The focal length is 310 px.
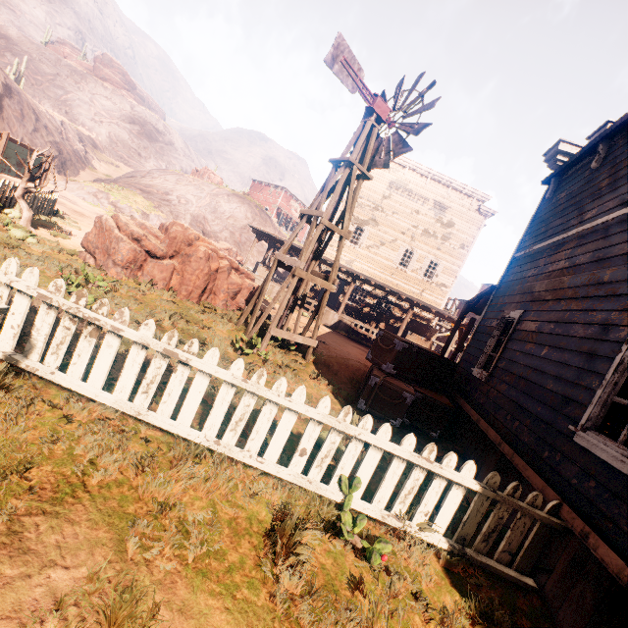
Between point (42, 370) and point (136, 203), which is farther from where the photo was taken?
point (136, 203)

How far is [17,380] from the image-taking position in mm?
3176

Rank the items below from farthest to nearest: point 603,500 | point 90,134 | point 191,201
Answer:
point 90,134 > point 191,201 > point 603,500

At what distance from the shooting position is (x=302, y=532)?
2648 mm

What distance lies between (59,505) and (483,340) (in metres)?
8.49

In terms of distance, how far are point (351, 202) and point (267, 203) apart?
49.0 m

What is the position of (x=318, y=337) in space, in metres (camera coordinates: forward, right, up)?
(13.97, 0.20, -1.03)

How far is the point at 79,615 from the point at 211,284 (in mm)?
8819

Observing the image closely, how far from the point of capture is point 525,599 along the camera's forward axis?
10.7ft

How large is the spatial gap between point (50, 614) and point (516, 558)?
4.20 metres

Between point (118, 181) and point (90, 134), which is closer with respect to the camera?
point (118, 181)

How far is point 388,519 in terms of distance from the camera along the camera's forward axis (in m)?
3.34

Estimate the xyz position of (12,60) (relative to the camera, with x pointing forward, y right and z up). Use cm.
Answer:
(5128, -4928, 4143)

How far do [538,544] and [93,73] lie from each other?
8773 cm

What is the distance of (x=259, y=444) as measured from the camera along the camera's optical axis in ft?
11.1

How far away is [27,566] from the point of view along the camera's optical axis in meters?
1.77

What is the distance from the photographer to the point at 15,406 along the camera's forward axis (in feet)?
9.04

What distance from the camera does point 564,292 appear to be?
5.39 m

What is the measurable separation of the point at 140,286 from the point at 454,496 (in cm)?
817

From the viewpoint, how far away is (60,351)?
10.7 feet

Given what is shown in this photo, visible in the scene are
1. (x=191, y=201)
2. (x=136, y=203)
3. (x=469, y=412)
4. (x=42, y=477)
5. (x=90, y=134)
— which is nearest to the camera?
(x=42, y=477)

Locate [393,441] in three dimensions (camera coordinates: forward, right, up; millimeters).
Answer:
(5910, 1505, -2392)

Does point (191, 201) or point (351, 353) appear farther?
point (191, 201)
